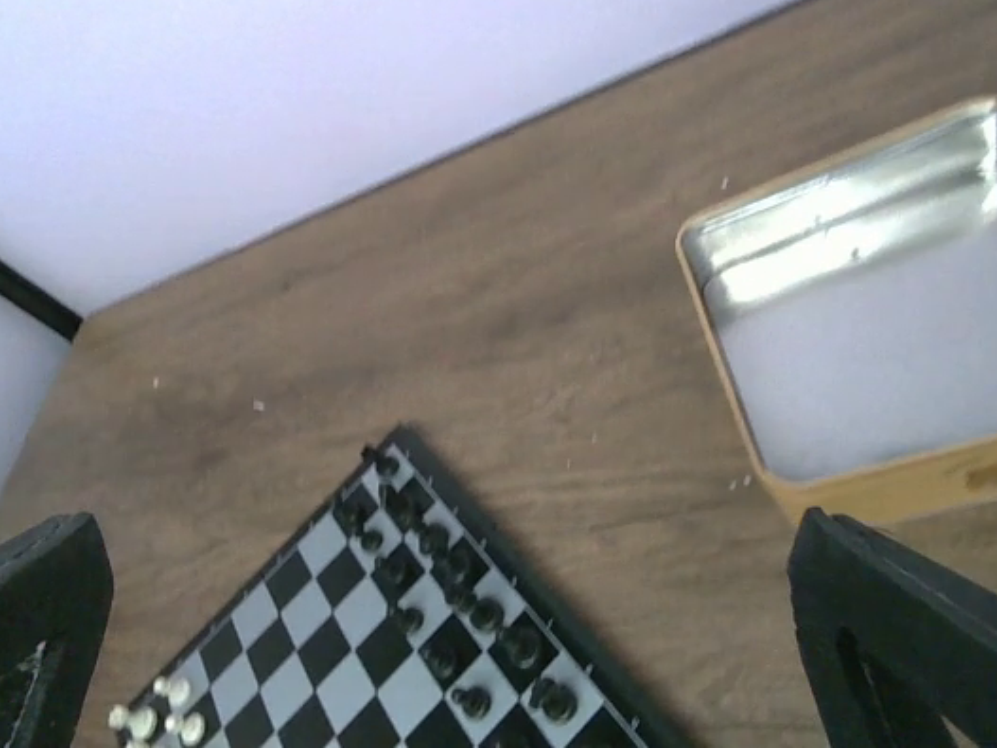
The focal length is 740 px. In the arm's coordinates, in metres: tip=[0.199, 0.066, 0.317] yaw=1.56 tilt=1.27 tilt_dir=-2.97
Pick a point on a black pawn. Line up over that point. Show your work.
Black pawn: pixel (470, 699)
Going straight down, the gripper lands: below the picture
Offset right in the picture ≈ -0.157 m
Offset up in the picture ≈ 0.075 m
Picture right, in the arm's axes = (cos(yaw), sin(yaw)) = (cos(1.56), sin(1.56)) = (0.011, 1.000)
Picture up, in the arm's axes = (-sin(yaw), cos(yaw)) = (-1.000, 0.011)
Move = offset right × picture right + offset up × picture up = -0.157 × (0.011, 1.000) + 0.075 × (-1.000, 0.011) = (-0.077, -0.156) m
Target = tip + move = (0.199, 0.066) + (-0.077, -0.156) = (0.122, -0.090) m
Length of the move = √((-0.077)² + (-0.156)²) = 0.174 m
Lined up before moving (within 0.02 m)? 0.174 ≥ 0.02, so no
